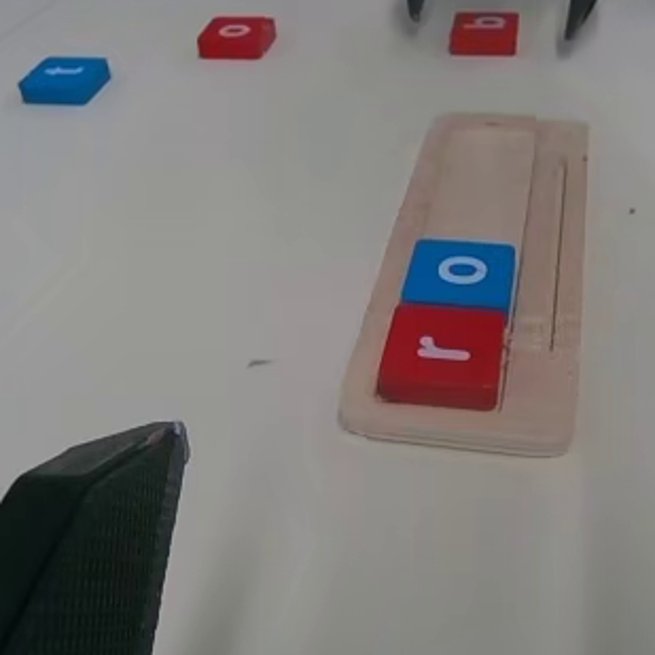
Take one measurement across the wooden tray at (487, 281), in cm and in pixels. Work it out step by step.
True size ≈ 6.9 cm
Endpoints: (380, 270), (582, 292)
Size in the image = √((582 − 380)² + (292 − 270)²) = 203 px
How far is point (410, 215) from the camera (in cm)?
31.9
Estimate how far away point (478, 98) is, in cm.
39.4
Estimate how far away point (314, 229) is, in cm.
32.2
